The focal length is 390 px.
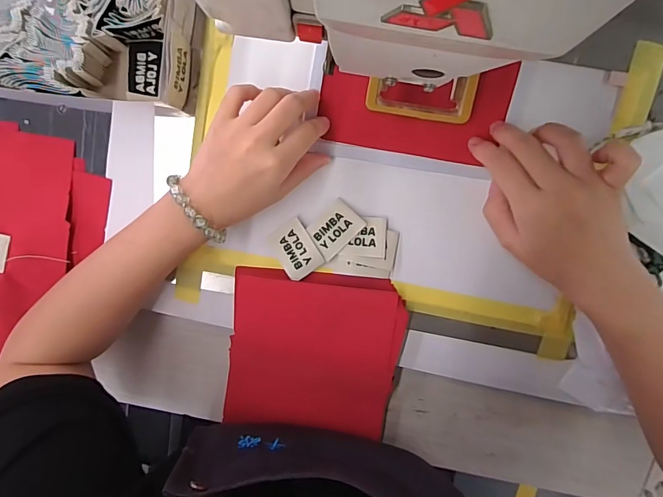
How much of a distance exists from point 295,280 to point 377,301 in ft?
0.245

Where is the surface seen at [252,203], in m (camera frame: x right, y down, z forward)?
(-0.061, -0.034, 0.294)

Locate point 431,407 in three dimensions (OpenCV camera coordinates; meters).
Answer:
(0.098, 0.159, 0.401)

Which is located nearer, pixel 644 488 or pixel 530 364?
pixel 530 364

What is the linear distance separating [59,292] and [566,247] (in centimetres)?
39.2

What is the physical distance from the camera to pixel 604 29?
32.2 cm

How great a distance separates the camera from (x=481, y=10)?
13.1cm

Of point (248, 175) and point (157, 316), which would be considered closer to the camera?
point (248, 175)

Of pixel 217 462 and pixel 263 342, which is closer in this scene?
pixel 217 462

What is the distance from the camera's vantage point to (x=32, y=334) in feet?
0.972

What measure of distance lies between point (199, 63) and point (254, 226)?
0.147 metres

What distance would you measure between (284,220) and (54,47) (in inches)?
9.00

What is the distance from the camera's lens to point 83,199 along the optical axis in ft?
1.121

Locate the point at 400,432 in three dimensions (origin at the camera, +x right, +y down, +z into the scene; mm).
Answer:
(68, 187, 405)

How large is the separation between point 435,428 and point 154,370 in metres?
0.293

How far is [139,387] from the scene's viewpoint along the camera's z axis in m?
0.396

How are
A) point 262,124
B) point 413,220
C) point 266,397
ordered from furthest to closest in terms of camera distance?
point 266,397 > point 413,220 > point 262,124

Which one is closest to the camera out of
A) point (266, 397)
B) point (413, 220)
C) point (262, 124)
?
point (262, 124)

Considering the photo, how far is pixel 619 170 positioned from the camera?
27.9 centimetres

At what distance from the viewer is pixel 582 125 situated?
33.4 centimetres

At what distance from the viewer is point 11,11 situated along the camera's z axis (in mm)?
285

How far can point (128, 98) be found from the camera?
1.067ft

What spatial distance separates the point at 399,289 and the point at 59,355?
0.289m
